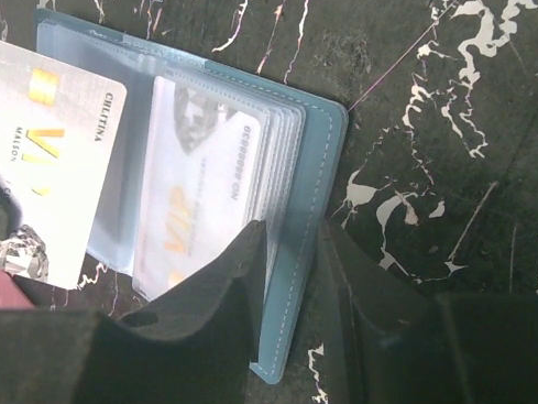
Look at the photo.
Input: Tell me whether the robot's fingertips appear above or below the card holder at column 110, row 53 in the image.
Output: below
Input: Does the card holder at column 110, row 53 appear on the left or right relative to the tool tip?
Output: left
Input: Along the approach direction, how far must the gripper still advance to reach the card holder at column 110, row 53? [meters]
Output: 0.073
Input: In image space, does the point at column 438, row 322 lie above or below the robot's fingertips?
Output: below
